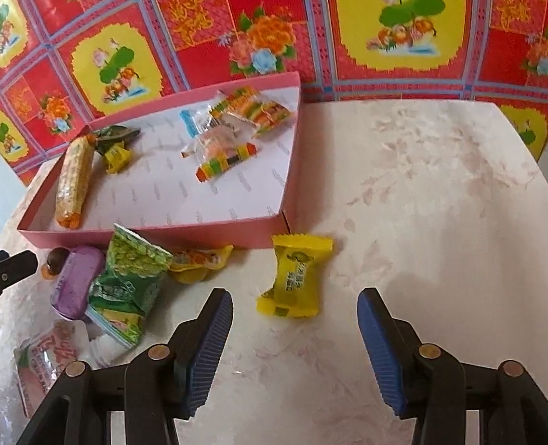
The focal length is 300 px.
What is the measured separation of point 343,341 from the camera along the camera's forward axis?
0.135 m

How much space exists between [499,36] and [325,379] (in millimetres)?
307

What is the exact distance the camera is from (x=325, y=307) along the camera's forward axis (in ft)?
0.488

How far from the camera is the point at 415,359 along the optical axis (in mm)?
69

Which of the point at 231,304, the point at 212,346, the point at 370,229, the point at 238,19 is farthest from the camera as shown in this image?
the point at 238,19

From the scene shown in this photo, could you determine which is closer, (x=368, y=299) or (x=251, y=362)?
(x=368, y=299)

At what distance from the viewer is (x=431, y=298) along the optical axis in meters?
0.133

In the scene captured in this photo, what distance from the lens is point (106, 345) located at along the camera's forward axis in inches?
5.61

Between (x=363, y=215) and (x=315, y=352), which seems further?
(x=363, y=215)

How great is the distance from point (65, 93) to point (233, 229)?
314mm

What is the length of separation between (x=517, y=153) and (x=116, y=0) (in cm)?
37.7

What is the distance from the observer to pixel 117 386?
0.213 ft

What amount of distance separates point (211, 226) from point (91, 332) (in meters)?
0.118

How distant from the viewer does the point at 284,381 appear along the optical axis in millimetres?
130

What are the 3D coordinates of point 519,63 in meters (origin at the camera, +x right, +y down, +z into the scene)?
(0.238, -0.158, 0.184)

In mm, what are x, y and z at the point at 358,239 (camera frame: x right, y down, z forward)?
(49, 10, 167)

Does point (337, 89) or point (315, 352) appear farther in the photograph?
point (337, 89)

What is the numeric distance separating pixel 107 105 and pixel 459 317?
39.0 centimetres

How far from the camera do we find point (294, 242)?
160 mm

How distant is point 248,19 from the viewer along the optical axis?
21.4 cm

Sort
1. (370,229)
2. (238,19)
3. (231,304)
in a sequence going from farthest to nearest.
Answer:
(238,19), (370,229), (231,304)

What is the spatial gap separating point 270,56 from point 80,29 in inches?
8.34

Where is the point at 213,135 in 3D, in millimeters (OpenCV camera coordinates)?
(-49, -70, 228)
